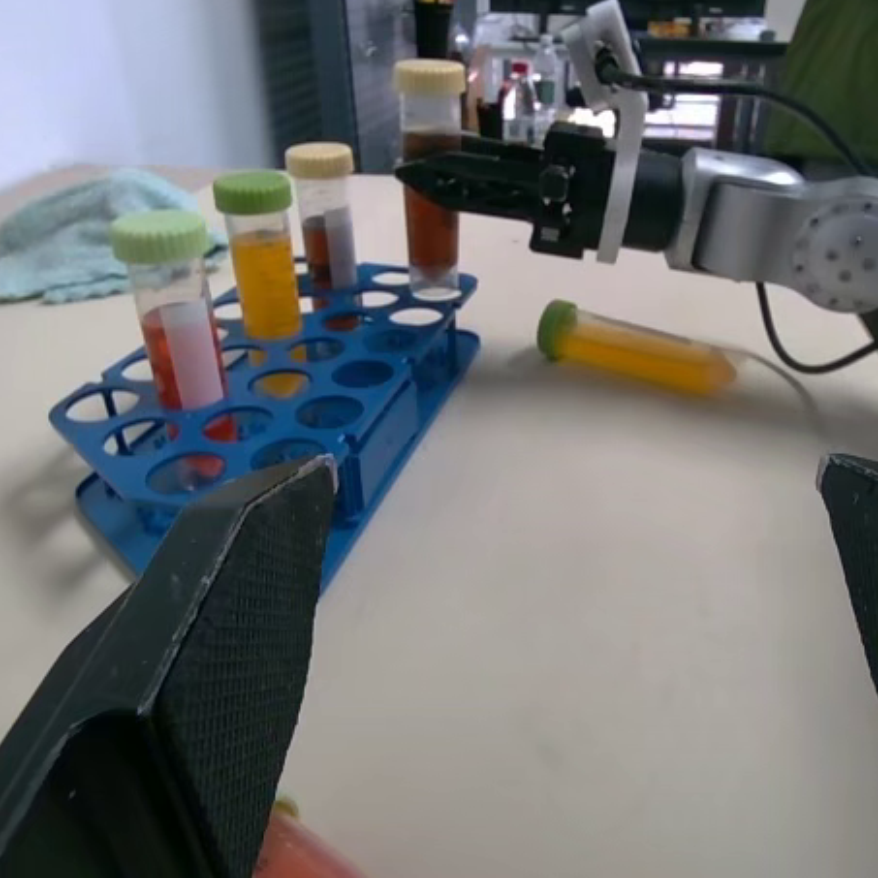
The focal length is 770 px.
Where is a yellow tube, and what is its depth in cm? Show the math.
Location: (578, 336)
Opposite edges: (540, 324), (729, 382)
Size in pixels = sqrt((729 - 540)**2 + (382 - 324)**2) = 198 px
True size ~ 10.9 cm
Depth = focal length * true size / size in pixels = 770 * 10.9 / 198 = 42.4 cm
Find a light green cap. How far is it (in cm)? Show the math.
Location: (247, 190)
Opposite edges: (214, 192), (291, 192)
Size in pixels = 291 - 214 = 77 px
True size ~ 3.3 cm
Depth = focal length * true size / size in pixels = 770 * 3.3 / 77 = 33.0 cm
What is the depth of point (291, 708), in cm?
8.5
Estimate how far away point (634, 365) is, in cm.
42.1
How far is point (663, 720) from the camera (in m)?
0.234
